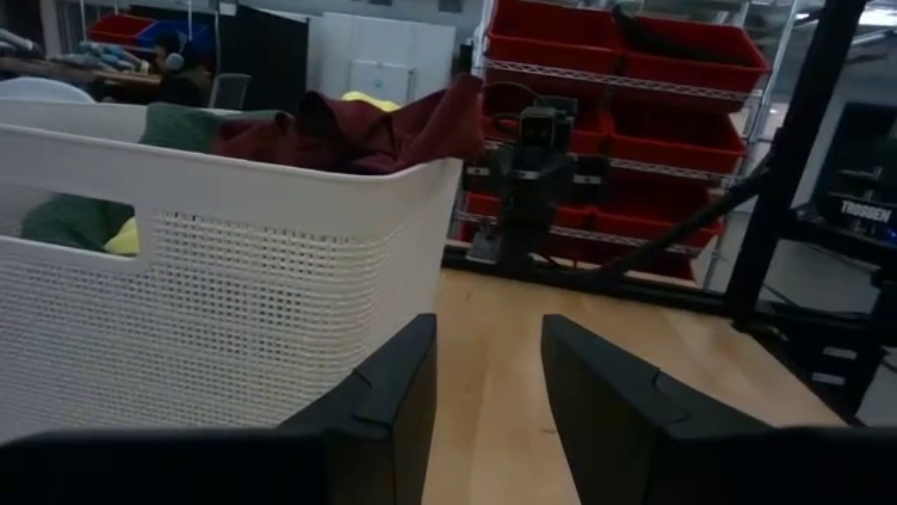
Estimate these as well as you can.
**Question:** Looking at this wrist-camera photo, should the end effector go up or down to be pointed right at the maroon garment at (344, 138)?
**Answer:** Up.

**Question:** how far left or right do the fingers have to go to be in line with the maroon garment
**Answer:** 0.077 m to the left.

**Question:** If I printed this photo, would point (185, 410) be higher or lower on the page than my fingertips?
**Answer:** Lower.

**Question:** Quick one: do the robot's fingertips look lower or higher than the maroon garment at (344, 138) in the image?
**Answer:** Lower.

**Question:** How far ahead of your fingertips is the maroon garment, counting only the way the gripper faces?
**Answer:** 0.189 m.

